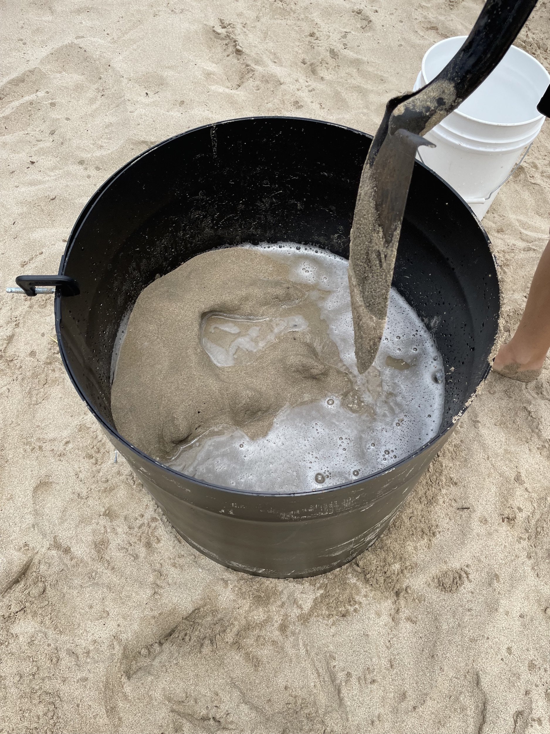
Q: From this vantage point, how far off is the black barrel rim? A rough figure will do.
A: 29in
